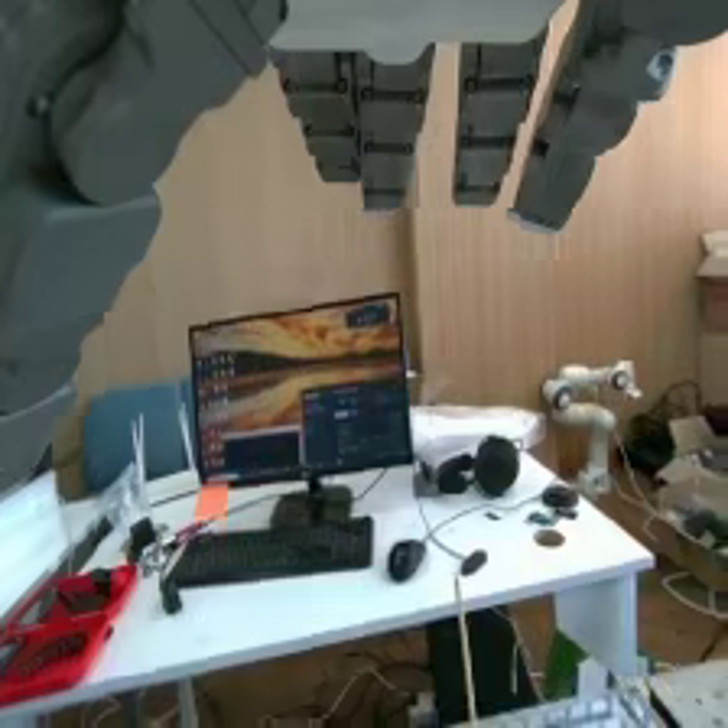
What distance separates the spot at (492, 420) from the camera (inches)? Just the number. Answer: 47.2
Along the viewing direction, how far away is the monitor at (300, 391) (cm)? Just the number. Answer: 108.9
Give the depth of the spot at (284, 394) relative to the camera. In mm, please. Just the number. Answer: 1091
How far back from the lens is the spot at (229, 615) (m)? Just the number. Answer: 0.811
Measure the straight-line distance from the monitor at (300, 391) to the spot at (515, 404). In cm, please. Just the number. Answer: 187.0
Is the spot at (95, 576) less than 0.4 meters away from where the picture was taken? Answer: No
